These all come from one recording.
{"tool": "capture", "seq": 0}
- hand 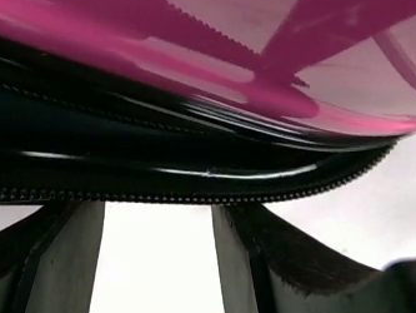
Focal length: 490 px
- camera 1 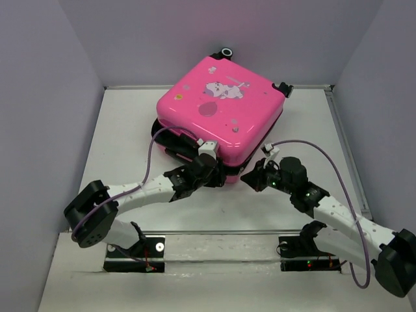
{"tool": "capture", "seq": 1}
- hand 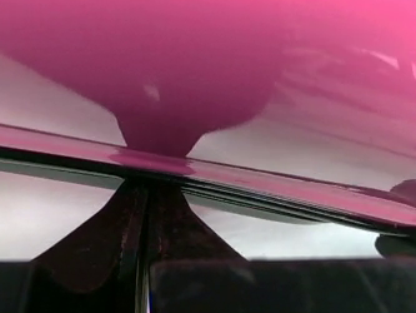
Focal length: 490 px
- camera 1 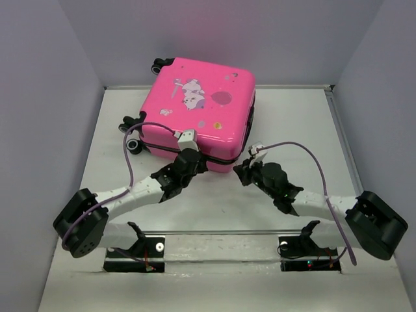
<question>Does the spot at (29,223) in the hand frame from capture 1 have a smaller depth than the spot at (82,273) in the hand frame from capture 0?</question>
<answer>no</answer>
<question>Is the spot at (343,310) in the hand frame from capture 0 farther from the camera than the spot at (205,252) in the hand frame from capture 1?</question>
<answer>no</answer>
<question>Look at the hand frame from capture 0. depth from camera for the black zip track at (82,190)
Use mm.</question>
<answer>114 millimeters</answer>
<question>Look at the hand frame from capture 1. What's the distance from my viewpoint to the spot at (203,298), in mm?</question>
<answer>35 millimeters</answer>
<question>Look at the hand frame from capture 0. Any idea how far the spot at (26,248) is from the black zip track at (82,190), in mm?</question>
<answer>28 millimeters</answer>
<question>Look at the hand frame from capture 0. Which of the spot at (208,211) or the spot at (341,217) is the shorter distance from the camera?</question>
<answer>the spot at (208,211)</answer>
